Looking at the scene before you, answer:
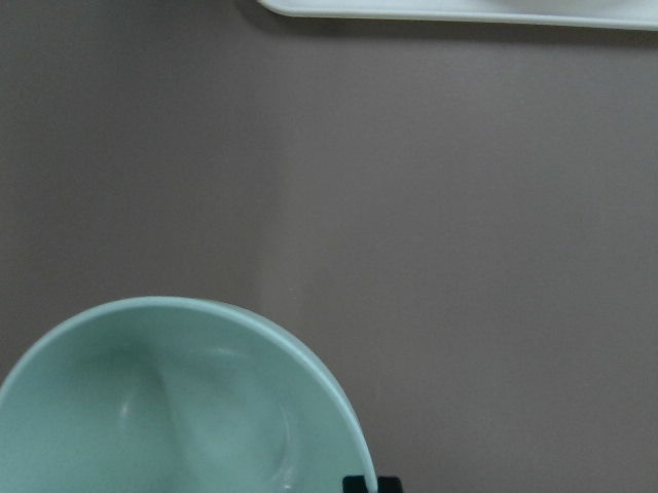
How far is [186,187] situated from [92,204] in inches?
2.21

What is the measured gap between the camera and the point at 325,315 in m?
0.283

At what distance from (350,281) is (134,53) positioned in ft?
0.613

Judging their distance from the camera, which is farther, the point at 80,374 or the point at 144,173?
the point at 144,173

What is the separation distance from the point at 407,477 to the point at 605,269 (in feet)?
0.567

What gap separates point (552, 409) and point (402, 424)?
0.300 feet

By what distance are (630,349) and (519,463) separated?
0.317 ft

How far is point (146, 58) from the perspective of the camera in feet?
0.926

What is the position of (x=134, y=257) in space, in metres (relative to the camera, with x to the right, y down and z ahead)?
(-0.115, 0.007, 0.280)

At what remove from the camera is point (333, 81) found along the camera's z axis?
0.285m

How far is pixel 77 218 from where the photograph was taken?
11.00 inches

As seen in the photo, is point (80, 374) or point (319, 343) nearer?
point (80, 374)

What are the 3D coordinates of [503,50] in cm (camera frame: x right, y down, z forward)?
(10.5, -11.8, 28.8)

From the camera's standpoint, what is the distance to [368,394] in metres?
0.283

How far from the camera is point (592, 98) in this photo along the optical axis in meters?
0.290

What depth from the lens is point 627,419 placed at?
11.32 inches

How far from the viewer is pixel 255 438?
200mm

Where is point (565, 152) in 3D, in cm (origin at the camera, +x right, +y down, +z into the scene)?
(14.3, -5.6, 28.9)

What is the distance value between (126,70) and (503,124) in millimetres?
228

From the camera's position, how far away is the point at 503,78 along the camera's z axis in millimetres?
288

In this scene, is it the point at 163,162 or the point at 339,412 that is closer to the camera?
the point at 339,412
